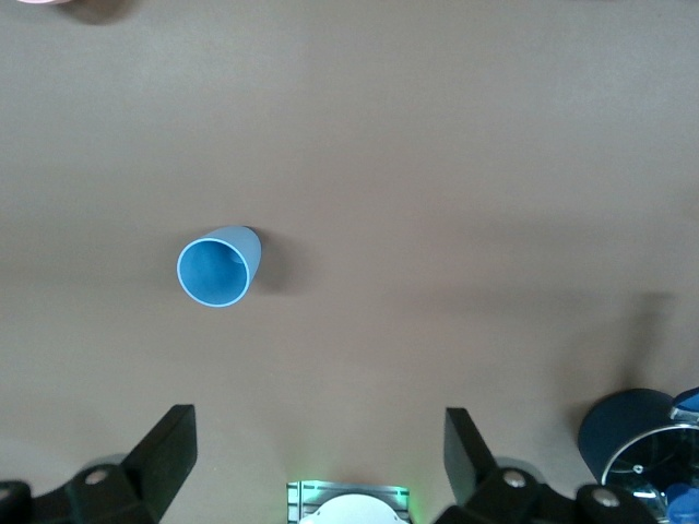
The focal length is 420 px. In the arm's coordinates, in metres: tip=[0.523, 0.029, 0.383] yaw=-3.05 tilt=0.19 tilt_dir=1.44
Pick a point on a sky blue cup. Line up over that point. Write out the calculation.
Sky blue cup: at (216, 266)
Going straight down, the gripper lands at: (353, 219)
Offset right in the picture ≈ -0.165 m
Offset up in the picture ≈ -0.051 m
Picture right, in the arm's axes = (cos(yaw), sin(yaw)) = (cos(-3.05), sin(-3.05)) = (-0.996, -0.091)
Picture up, in the arm's axes = (-sin(yaw), cos(yaw)) = (0.091, -0.996)
Move = offset right × picture right + offset up × picture up = -0.165 × (-0.996, -0.091) + (-0.051) × (0.091, -0.996) = (0.160, 0.066) m
Target = tip + move = (0.523, 0.029) + (0.160, 0.066) = (0.683, 0.095) m
Length of the move = √(0.160² + 0.066²) = 0.173 m
Lined up already (within 0.02 m)? 0.173 ≥ 0.02, so no
